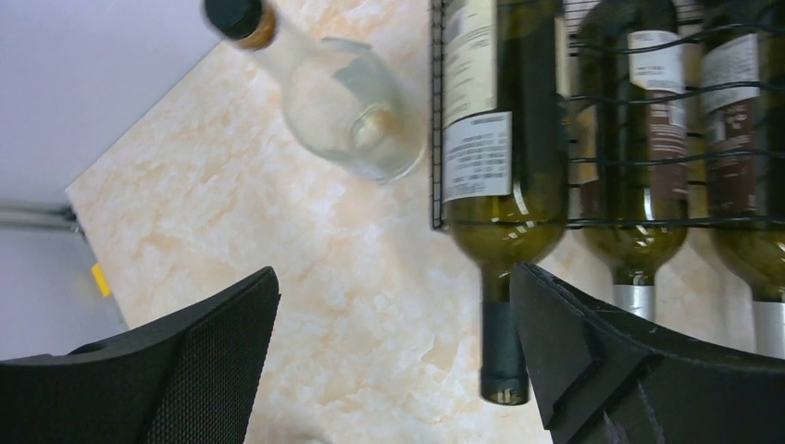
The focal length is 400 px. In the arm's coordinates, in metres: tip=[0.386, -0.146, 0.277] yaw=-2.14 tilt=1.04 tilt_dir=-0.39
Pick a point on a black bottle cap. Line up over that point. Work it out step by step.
Black bottle cap: pixel (503, 372)
Where the gripper would land: (476, 278)
Error right in the picture ≈ 0.031 m
Error up in the picture ≈ -0.055 m
Picture right, in the arm's axes = (cos(yaw), sin(yaw)) = (cos(-2.14), sin(-2.14)) = (-0.539, -0.842)
Picture up, in the arm's axes = (-sin(yaw), cos(yaw)) = (0.842, -0.539)
Move = error right * picture right + error up * picture up = 0.031 * (-0.539, -0.842) + (-0.055) * (0.842, -0.539) = (-0.063, 0.004) m
Goal = tip + move = (0.386, -0.146) + (-0.063, 0.004) = (0.323, -0.142) m
Length of the move = sqrt((-0.063)^2 + 0.004^2) = 0.063 m
Lined up before the move (within 0.02 m)? 0.063 >= 0.02, so no
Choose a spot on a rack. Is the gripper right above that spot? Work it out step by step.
Rack: pixel (688, 39)
Where the gripper would land: (476, 278)
Error right in the picture ≈ 0.173 m
Error up in the picture ≈ 0.180 m
Picture right, in the arm's axes = (cos(yaw), sin(yaw)) = (cos(-2.14), sin(-2.14)) = (-0.539, -0.842)
Picture up, in the arm's axes = (-sin(yaw), cos(yaw)) = (0.842, -0.539)
Move = error right * picture right + error up * picture up = 0.173 * (-0.539, -0.842) + 0.180 * (0.842, -0.539) = (0.058, -0.243) m
Goal = tip + move = (0.386, -0.146) + (0.058, -0.243) = (0.444, -0.389) m
Length of the move = sqrt(0.058^2 + (-0.243)^2) = 0.250 m
Lined up (within 0.02 m)? 0.250 >= 0.02, so no
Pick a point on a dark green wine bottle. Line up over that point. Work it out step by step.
Dark green wine bottle: pixel (742, 51)
Where the gripper would land: (476, 278)
Error right in the picture ≈ 0.200 m
Error up in the picture ≈ 0.158 m
Picture right, in the arm's axes = (cos(yaw), sin(yaw)) = (cos(-2.14), sin(-2.14)) = (-0.539, -0.842)
Picture up, in the arm's axes = (-sin(yaw), cos(yaw)) = (0.842, -0.539)
Move = error right * picture right + error up * picture up = 0.200 * (-0.539, -0.842) + 0.158 * (0.842, -0.539) = (0.025, -0.254) m
Goal = tip + move = (0.386, -0.146) + (0.025, -0.254) = (0.411, -0.400) m
Length of the move = sqrt(0.025^2 + (-0.254)^2) = 0.255 m
Lined up before the move (within 0.02 m)? 0.255 >= 0.02, so no
